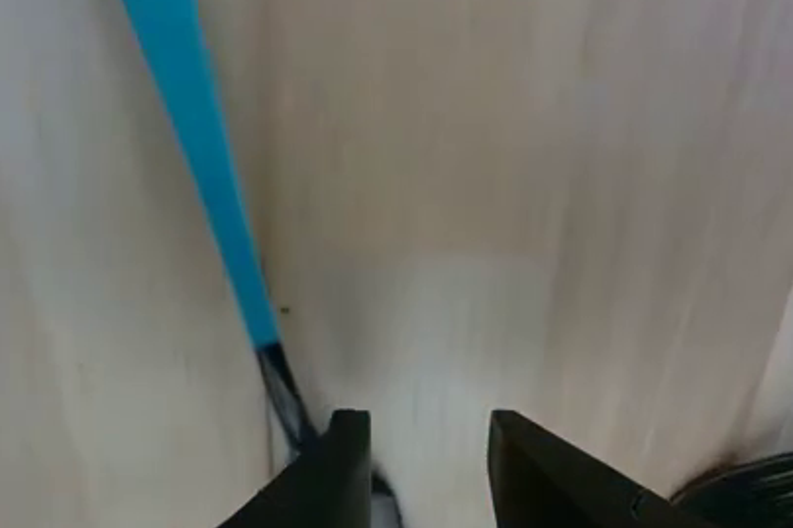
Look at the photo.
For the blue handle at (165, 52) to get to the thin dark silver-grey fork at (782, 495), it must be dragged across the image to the right.
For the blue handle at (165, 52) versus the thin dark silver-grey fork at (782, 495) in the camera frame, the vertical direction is up.
